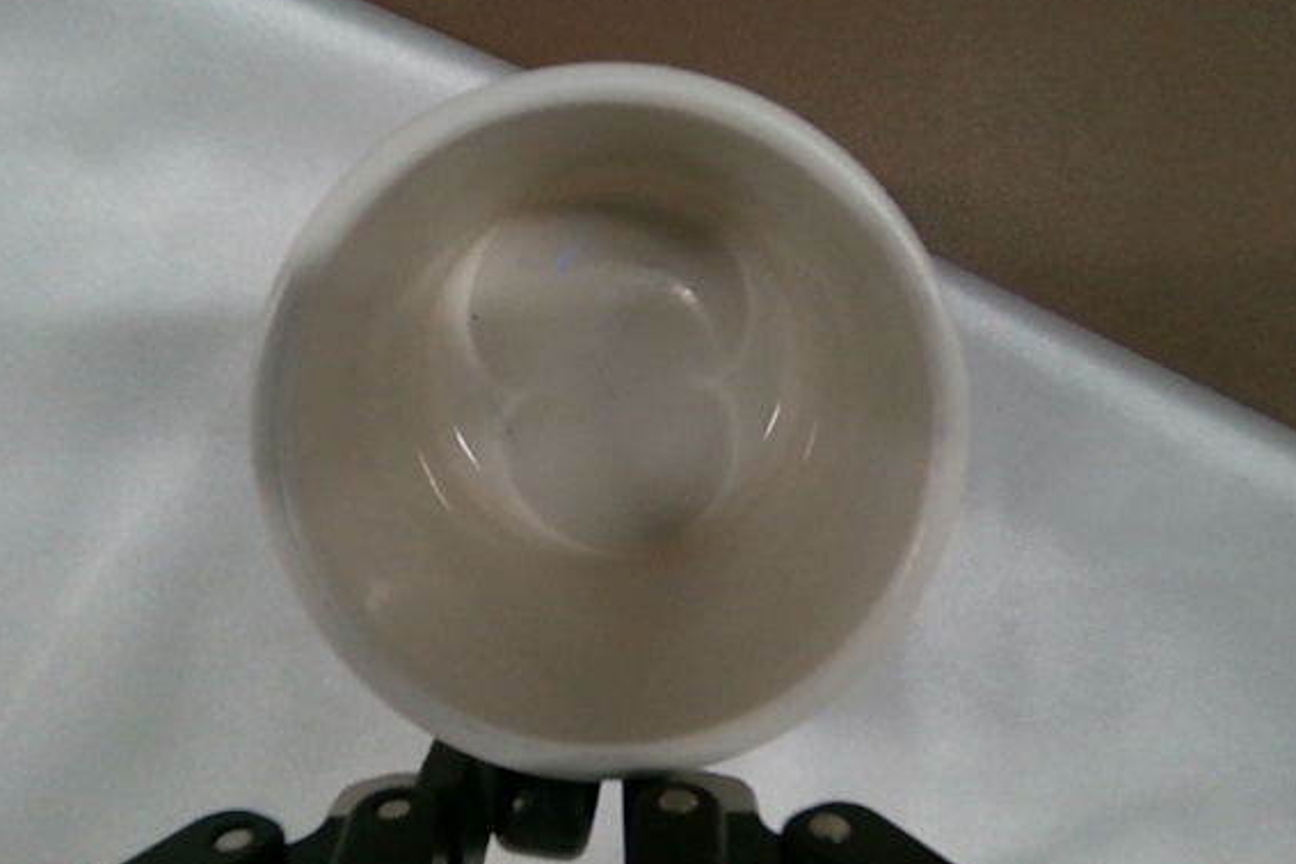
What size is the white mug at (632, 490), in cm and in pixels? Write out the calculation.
Real span ~ 12.3 cm
Edge pixels: (497, 84), (722, 758)
Apparent span = sqrt((722 - 497)**2 + (758 - 84)**2) = 711 px
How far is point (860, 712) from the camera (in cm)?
20.7
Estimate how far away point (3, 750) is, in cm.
21.1
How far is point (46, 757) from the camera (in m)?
0.211
